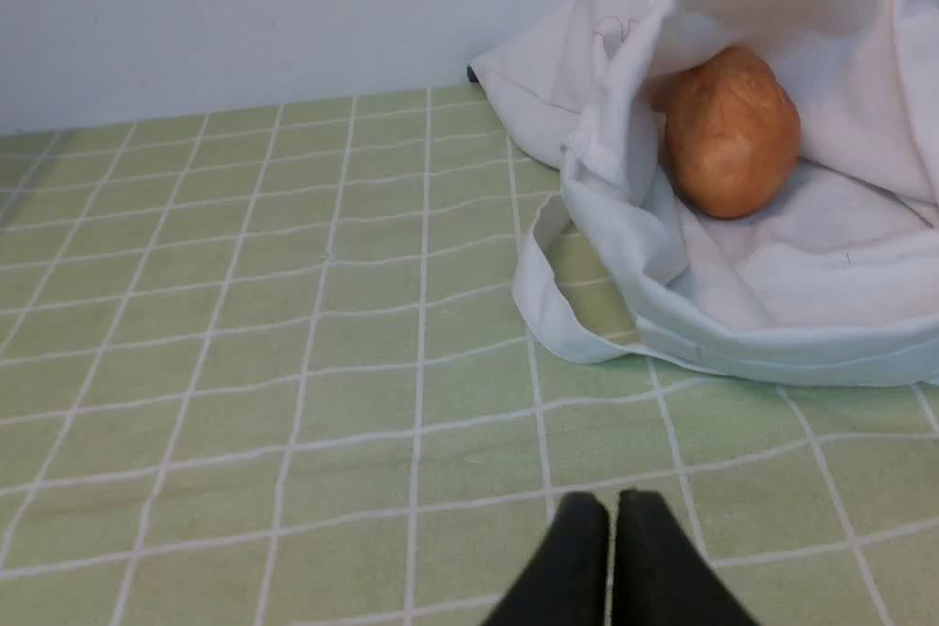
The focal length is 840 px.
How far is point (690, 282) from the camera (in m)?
0.339
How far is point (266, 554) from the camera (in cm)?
27.7
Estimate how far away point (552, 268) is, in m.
0.377
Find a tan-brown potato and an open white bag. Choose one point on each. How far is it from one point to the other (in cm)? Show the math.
Tan-brown potato: at (732, 132), depth ≈ 37.4 cm
Open white bag: at (832, 269), depth ≈ 36.5 cm
Difference in the image plane ≈ 7.5 cm
Depth difference = 37.4 - 36.5 = 0.9 cm
Distance = √(difference in the image plane² + depth difference²) = √(7.5² + 0.9²) = 7.6 cm
